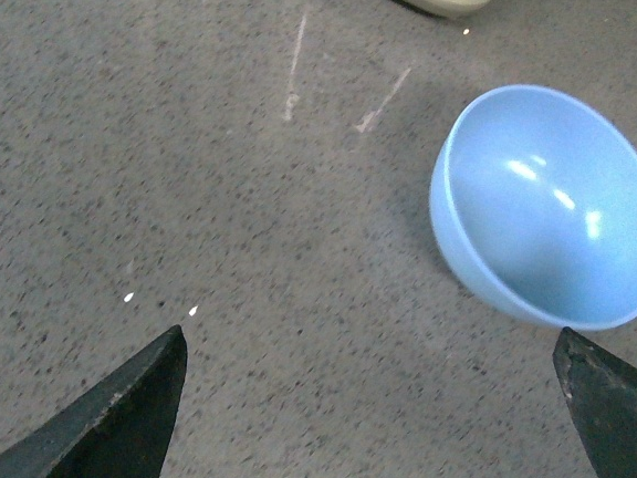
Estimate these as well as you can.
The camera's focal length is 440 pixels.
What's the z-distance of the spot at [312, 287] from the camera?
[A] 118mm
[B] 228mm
[B] 228mm
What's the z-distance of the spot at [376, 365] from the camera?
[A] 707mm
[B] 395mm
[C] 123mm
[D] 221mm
[D] 221mm
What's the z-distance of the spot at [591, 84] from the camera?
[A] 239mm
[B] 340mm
[B] 340mm
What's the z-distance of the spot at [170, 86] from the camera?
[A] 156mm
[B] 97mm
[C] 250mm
[C] 250mm
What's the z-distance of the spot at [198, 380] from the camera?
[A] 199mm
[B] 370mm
[A] 199mm
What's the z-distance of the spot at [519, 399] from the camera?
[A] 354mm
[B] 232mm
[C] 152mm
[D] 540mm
[B] 232mm
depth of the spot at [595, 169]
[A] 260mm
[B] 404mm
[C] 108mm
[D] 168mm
[A] 260mm
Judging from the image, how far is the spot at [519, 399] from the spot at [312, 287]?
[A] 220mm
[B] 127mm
[B] 127mm
